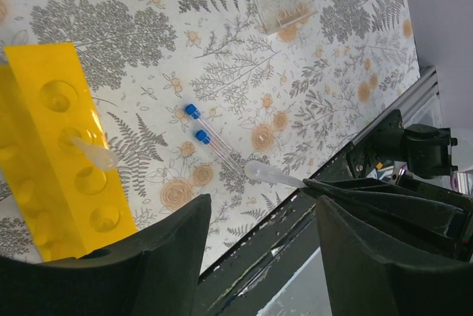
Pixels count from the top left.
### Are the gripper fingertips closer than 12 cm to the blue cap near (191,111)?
No

